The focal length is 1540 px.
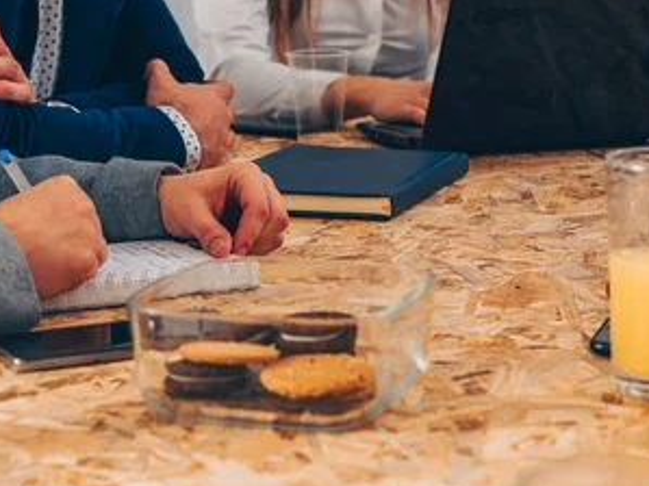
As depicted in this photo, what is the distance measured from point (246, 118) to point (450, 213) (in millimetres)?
784

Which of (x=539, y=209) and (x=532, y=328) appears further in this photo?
(x=539, y=209)

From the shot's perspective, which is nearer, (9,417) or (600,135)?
(9,417)

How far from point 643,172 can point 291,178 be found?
0.76 meters

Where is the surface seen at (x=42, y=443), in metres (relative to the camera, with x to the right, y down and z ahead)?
(-0.19, 0.13, 1.00)

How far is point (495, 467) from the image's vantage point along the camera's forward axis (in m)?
0.95

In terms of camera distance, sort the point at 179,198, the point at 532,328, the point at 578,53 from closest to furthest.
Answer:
the point at 532,328 < the point at 179,198 < the point at 578,53

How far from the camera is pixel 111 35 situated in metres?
2.40

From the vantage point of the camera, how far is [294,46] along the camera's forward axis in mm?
2949

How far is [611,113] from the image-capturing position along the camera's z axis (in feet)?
7.05

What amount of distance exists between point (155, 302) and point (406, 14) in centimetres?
207

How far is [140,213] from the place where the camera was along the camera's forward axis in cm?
160

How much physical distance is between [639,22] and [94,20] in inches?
31.8

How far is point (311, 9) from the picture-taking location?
117 inches

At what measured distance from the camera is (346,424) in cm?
102

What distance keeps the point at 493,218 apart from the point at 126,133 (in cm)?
59

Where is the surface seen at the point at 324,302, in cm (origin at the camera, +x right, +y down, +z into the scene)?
(0, 5, 122)

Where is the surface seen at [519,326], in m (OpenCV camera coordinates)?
(0.16, 0.07, 1.28)

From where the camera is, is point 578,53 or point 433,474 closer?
point 433,474

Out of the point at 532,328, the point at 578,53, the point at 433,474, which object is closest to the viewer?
the point at 433,474

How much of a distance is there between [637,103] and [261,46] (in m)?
0.85

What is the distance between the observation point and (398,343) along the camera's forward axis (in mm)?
1039

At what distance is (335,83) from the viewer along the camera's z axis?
92.1 inches
